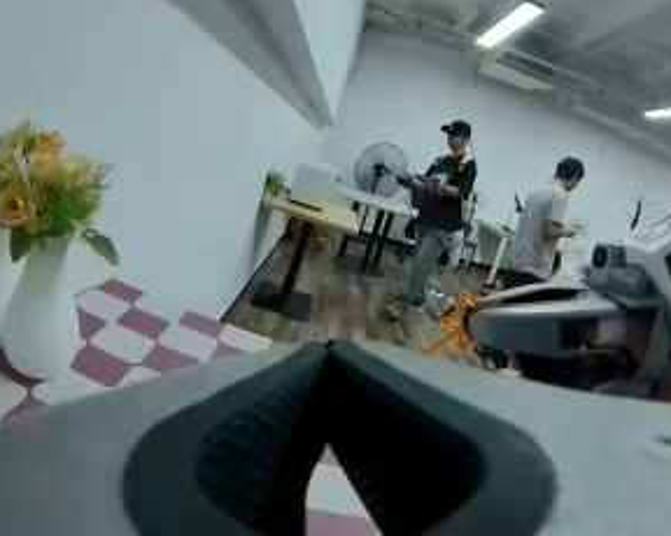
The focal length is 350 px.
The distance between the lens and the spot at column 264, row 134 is 1.56 m.
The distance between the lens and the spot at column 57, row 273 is 0.37 m.
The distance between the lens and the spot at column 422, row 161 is 4.48 m.
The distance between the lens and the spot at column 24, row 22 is 0.25 m.
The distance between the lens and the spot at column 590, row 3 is 2.35 m.
